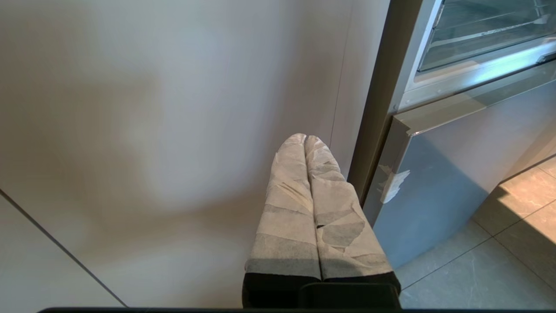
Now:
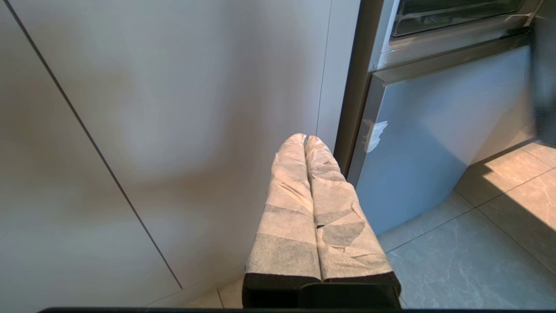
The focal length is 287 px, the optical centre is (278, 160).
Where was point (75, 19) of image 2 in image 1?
out of view
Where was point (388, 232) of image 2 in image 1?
[401, 267]
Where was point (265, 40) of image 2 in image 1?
[264, 87]
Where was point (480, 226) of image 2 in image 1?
[499, 258]
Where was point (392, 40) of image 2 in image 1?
[417, 75]
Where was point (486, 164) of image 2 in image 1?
[501, 185]
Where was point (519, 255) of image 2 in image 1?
[546, 294]
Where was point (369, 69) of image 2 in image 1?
[389, 111]
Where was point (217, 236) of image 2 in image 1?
[209, 295]
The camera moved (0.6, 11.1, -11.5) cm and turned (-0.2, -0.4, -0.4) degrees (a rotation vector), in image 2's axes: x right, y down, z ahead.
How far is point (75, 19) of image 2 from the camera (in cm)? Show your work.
Same point in image 1: out of view, so can't triangulate
Depth by eye ~ 36.2 cm
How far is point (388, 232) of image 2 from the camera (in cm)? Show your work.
Same point in image 1: (401, 267)
Lens distortion: small
With the camera's turn undone = (401, 267) rotated by (0.2, 0.4, 0.4) degrees = (402, 267)
Disparity in y = 267 - 232 = 35 px
Pixels from centre = 267 - 160 = 107 px
Depth = (focal length * move down - pixels from centre * move ahead) / disparity = (287 * 11.1 - 107 * (-11.5)) / 35 = (3185.7 - (-1230.5)) / 35 = 4416.2 / 35 = 126.2 cm
